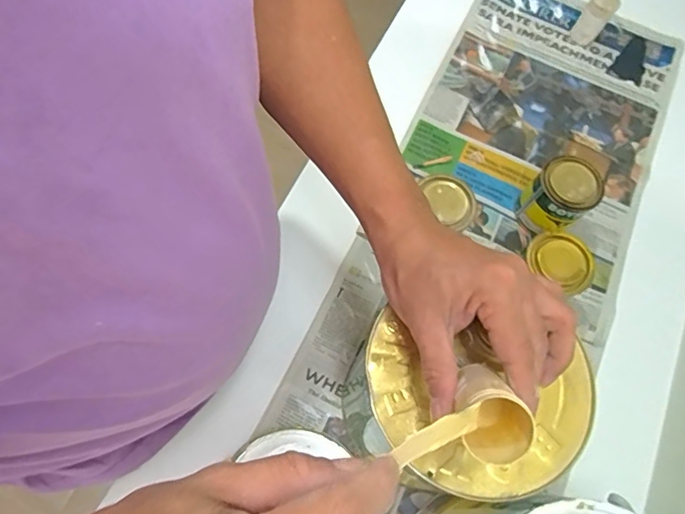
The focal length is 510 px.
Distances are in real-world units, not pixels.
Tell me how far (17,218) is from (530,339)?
0.917 feet

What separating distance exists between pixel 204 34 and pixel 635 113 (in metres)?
0.697

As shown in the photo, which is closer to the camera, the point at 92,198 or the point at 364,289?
the point at 92,198

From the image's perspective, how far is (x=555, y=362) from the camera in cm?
34.3

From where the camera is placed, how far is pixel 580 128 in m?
0.708

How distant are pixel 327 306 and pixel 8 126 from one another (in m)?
0.436

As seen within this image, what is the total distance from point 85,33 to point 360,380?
1.480 ft

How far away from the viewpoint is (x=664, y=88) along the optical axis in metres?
0.747

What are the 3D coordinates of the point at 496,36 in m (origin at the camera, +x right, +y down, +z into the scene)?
(0.224, -0.323, 0.756)

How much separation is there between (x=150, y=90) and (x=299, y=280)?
0.397 meters

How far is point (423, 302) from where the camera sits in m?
0.333

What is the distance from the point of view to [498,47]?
2.448 feet

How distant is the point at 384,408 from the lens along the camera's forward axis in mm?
361

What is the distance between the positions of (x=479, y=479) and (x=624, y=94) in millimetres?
617

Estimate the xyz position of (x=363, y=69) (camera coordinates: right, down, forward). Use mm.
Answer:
(15, -140, 381)

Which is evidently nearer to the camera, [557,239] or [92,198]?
[92,198]

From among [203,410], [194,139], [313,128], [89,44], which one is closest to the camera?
[89,44]

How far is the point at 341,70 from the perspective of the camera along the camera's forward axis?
0.367m

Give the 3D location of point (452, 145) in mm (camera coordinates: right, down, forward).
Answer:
(145, -148, 681)

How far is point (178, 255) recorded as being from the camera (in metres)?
0.265

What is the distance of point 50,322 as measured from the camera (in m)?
0.228

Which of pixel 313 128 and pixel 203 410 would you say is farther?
pixel 203 410

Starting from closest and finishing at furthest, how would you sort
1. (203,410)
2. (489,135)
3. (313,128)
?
(313,128)
(203,410)
(489,135)
